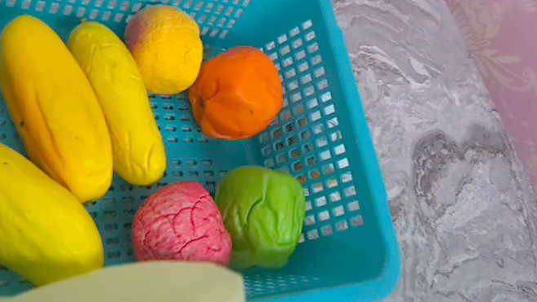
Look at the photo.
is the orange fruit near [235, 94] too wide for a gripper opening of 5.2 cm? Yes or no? Yes.
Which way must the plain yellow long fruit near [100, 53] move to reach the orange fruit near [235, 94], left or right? Right.
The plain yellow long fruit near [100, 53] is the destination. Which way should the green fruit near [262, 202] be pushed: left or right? Left.
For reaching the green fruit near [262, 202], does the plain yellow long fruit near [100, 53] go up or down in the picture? Down.
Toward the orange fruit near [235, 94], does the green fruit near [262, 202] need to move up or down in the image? Up.
